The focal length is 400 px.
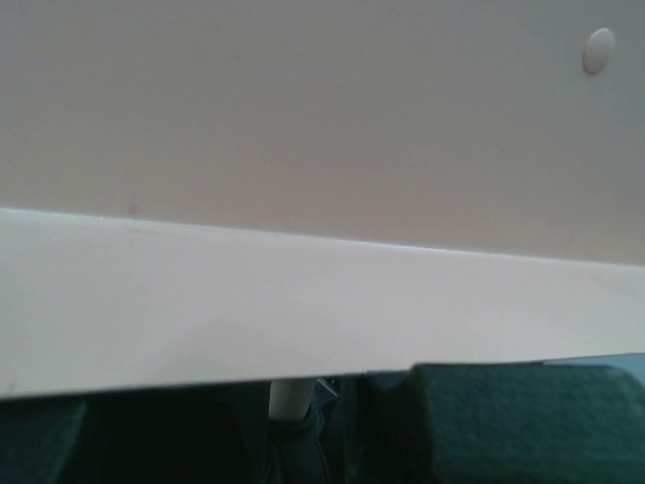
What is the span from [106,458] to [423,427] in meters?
0.02

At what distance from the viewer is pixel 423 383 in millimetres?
32

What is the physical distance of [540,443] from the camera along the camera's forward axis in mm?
30

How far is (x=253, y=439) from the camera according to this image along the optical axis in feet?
0.18

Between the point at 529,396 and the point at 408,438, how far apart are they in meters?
0.01

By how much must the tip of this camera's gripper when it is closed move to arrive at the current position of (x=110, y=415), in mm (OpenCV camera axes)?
(-11, -5, -118)

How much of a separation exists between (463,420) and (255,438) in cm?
3.6

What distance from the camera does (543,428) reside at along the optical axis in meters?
0.03

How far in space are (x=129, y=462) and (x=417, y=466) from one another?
0.070ft

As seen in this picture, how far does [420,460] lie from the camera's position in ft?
0.09

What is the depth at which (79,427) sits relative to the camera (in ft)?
0.10

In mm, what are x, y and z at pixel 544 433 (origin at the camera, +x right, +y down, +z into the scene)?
(17, 14, 30)

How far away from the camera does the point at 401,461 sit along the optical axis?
30mm

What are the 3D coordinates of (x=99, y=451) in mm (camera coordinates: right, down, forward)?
(-17, 15, 30)

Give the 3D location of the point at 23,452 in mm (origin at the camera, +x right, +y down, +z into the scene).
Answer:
(-23, 15, 29)

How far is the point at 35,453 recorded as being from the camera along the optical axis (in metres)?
0.03

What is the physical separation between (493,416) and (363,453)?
0.01 meters

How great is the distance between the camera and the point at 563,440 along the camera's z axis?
30 mm
